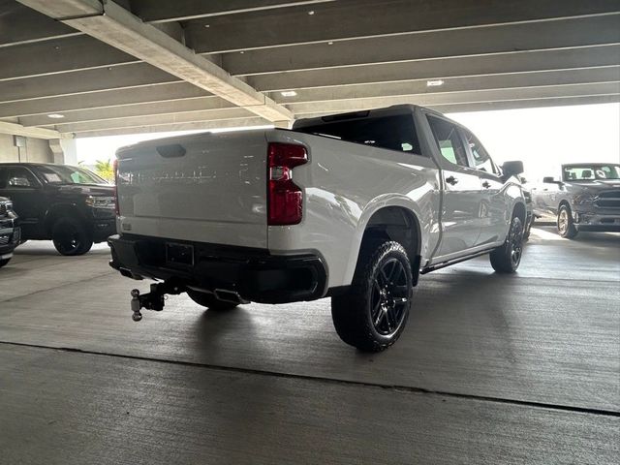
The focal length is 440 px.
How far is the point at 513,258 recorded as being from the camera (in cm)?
640

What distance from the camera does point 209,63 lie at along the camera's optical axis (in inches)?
478

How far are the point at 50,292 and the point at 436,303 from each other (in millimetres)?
4805

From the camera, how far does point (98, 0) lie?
800cm

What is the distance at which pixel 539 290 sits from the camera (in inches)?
210

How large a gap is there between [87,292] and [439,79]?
499 inches

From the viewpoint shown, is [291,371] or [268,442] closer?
[268,442]

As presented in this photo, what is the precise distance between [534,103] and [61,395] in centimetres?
1990

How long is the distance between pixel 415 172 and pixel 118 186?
2424mm

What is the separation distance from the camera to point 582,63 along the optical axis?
1196 cm

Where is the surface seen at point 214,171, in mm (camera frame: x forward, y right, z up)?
(2750, -603, 383)

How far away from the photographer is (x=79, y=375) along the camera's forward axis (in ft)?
10.0

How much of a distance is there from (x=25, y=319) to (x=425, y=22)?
9.02 metres

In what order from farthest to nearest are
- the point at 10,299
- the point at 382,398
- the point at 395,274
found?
the point at 10,299
the point at 395,274
the point at 382,398

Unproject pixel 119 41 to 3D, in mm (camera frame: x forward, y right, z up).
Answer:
(9547, -4177, 4198)

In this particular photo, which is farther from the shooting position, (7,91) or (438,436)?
(7,91)

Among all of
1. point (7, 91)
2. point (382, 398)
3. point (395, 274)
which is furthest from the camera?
point (7, 91)

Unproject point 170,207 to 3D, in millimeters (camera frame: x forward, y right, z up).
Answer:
(3045, -980, 173)

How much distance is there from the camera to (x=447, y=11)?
9180 mm

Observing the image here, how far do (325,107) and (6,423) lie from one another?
17.9m

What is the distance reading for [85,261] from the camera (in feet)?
26.9

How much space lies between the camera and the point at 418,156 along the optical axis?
148 inches

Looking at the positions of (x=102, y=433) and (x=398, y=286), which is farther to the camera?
(x=398, y=286)
